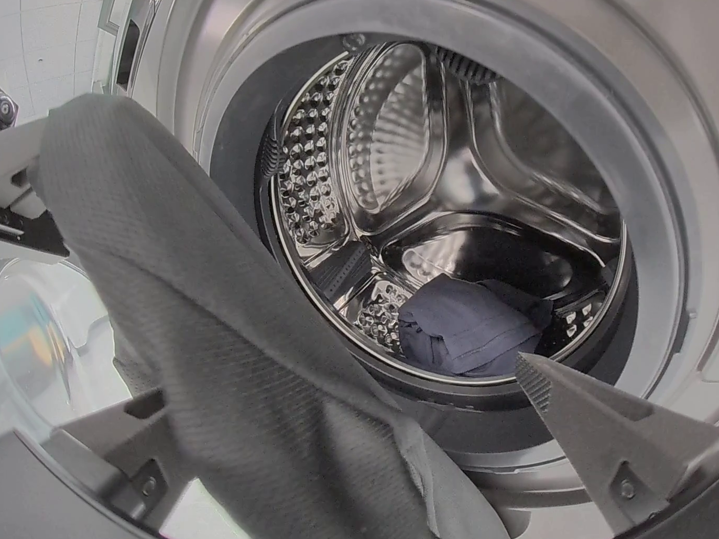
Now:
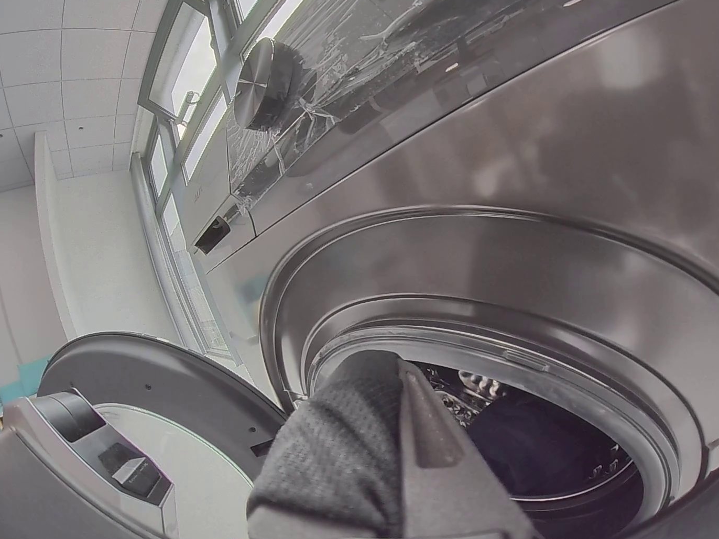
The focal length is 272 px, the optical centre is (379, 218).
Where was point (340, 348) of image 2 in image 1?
[210, 99]
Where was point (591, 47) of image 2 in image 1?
out of view
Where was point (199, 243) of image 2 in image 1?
[119, 77]
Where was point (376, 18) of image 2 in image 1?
out of view
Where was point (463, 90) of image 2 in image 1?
out of view
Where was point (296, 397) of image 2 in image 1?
hidden
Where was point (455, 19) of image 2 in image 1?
out of view
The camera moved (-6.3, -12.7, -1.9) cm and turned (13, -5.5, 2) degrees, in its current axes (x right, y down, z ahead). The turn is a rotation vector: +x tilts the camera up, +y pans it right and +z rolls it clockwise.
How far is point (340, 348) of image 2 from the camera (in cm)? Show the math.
Same point in image 1: (210, 99)
Lens distortion: too large to triangulate
Depth ≈ 18.2 cm
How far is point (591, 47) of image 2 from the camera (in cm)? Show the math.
Same point in image 1: out of view, so can't triangulate
Depth ≈ 6.1 cm
